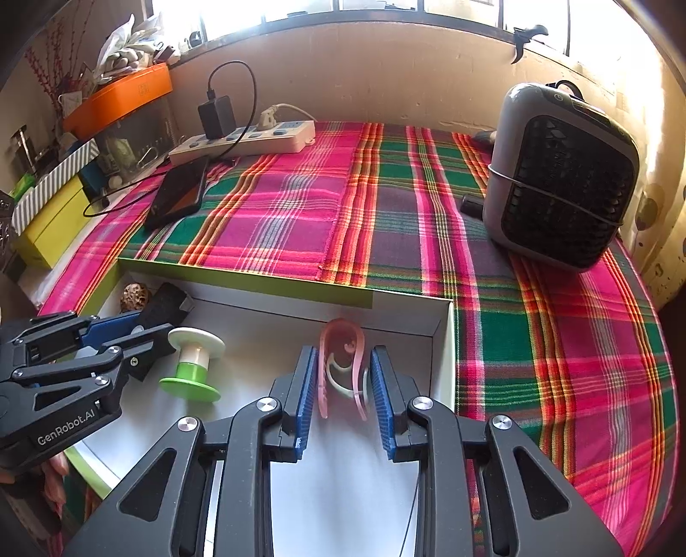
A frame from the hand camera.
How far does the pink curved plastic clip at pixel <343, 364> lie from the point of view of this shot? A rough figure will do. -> It's roughly 12 centimetres from the lens.
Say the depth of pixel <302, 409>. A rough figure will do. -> About 8 centimetres from the camera.
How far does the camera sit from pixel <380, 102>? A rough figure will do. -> I'd estimate 37 centimetres.
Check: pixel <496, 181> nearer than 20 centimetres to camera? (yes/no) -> Yes
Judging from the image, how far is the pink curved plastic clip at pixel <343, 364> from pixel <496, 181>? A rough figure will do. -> That's roughly 16 centimetres.
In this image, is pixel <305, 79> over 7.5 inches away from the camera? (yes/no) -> Yes
